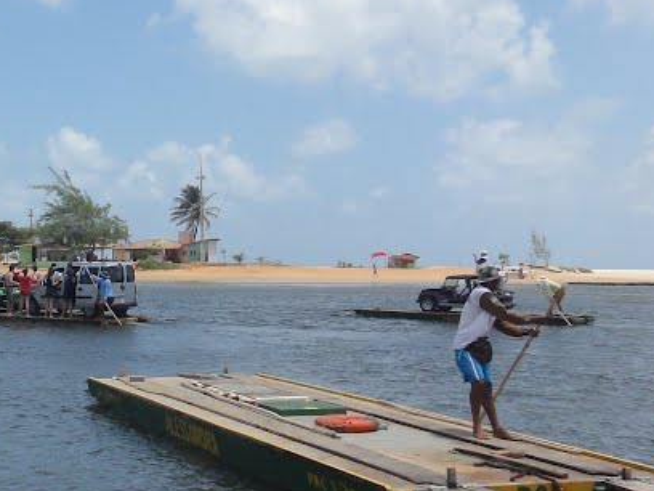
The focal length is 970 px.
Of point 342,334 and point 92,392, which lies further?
point 342,334

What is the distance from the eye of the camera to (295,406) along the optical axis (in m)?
15.5

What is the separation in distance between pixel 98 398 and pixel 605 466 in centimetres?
1046

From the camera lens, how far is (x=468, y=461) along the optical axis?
38.9 feet

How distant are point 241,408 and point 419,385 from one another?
32.6 feet

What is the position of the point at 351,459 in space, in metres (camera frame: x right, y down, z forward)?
(0.24, 2.51, 11.78)

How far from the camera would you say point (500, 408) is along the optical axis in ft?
71.4

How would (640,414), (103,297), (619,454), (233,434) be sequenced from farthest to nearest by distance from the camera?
(103,297)
(640,414)
(619,454)
(233,434)

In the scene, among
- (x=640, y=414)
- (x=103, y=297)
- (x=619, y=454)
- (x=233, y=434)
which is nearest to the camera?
(x=233, y=434)

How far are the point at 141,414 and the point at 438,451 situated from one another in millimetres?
6350

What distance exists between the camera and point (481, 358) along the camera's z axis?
1290cm

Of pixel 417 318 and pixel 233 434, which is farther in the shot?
pixel 417 318

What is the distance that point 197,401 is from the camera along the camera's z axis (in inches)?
643

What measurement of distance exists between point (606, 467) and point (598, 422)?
28.2 ft

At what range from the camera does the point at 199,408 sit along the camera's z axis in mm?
15603

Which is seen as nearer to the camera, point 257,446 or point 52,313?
point 257,446

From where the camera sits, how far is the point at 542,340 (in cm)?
4081

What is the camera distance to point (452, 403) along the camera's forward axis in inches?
858

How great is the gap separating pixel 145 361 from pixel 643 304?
178 ft

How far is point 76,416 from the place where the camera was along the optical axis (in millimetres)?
18347

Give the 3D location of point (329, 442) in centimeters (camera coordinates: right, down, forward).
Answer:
(-2, 252, 1281)

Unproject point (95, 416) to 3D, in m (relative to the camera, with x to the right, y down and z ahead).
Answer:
(-4.46, 3.33, 18.43)

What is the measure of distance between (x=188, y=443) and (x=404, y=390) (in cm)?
936
